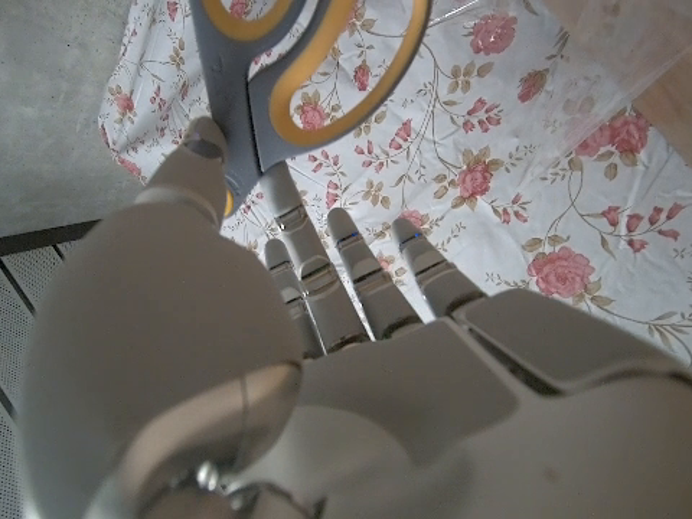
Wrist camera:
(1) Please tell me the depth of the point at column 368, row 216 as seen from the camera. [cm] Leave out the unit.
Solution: 69.4
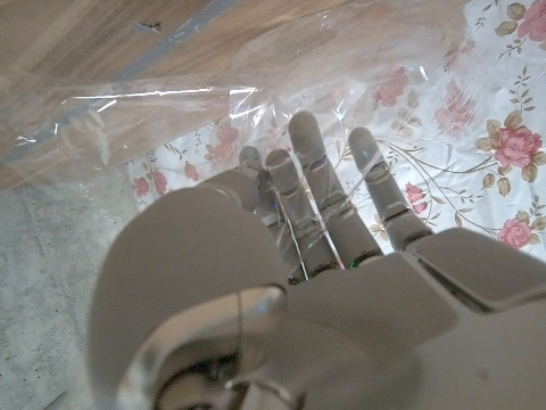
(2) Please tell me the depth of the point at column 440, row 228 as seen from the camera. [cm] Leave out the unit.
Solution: 43.9
